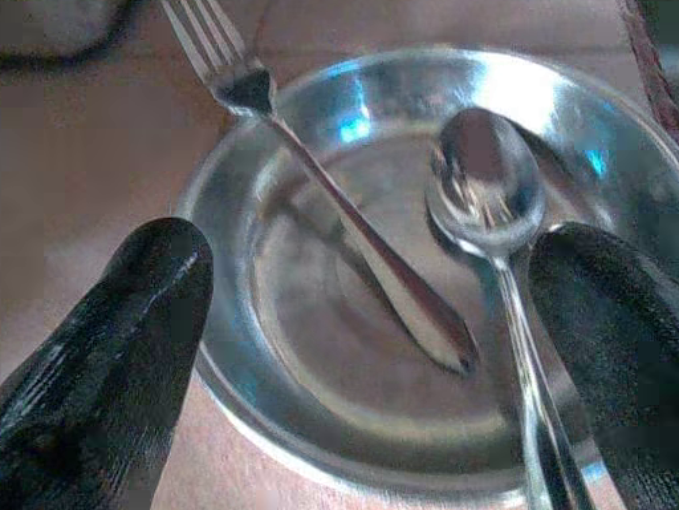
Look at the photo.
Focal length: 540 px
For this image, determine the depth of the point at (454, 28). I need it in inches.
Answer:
roughly 10.2 inches
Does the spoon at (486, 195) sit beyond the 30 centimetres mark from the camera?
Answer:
no
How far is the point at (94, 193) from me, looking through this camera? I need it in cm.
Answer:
roughly 23.5 centimetres
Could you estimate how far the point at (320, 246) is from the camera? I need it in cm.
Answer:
roughly 19.1 centimetres
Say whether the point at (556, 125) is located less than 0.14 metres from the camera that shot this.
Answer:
no
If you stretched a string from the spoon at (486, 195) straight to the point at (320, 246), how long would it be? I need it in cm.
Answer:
roughly 6.0 centimetres
